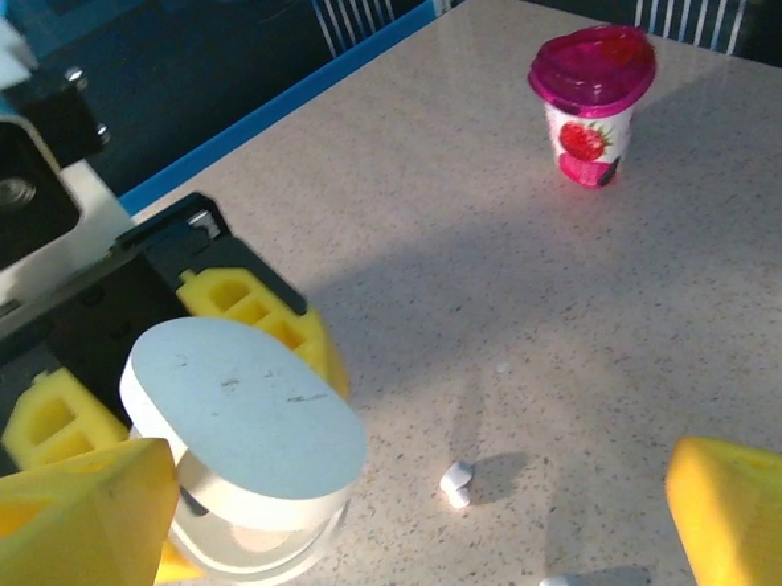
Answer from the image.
Q: To be centred horizontally in the shot, must the pink-lidded cup at 590,76 move to the right or to the left?
A: left
Q: Gripper should close in on the pink-lidded cup at 590,76. Down or up in the image?
A: up
